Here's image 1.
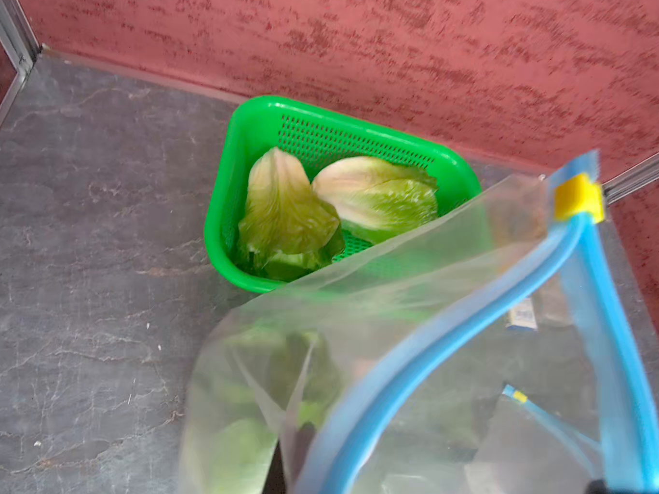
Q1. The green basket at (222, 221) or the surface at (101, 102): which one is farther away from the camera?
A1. The surface at (101, 102) is the more distant one.

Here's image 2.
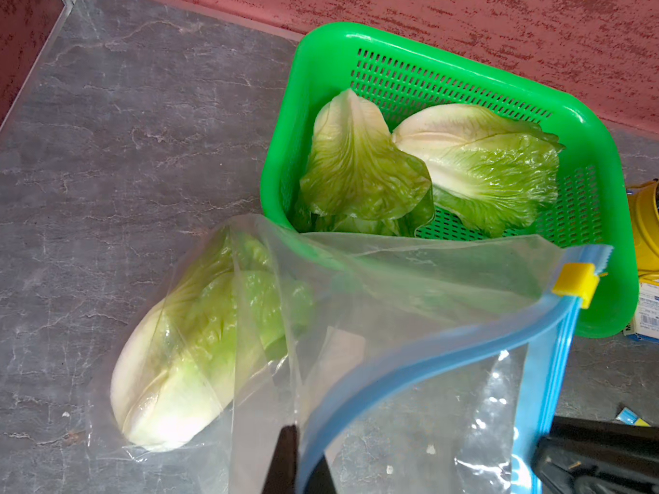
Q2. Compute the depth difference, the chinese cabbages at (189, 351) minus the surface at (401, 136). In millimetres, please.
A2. Around -123 mm, I think.

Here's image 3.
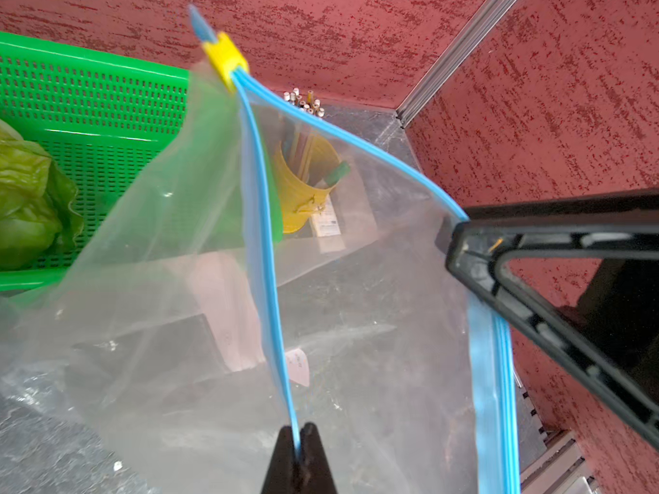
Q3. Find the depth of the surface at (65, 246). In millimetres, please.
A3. Close to 317 mm.

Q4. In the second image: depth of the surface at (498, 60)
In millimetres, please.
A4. It's about 524 mm away.

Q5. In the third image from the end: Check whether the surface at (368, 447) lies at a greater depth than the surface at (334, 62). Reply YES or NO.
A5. NO

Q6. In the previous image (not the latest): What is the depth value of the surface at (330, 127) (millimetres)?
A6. Close to 346 mm.

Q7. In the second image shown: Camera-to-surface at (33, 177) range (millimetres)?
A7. Close to 322 mm.

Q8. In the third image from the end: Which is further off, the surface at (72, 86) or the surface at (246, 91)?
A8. Looks like the surface at (246, 91).

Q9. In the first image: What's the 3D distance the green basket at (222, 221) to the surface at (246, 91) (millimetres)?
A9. Roughly 318 mm in a straight line.

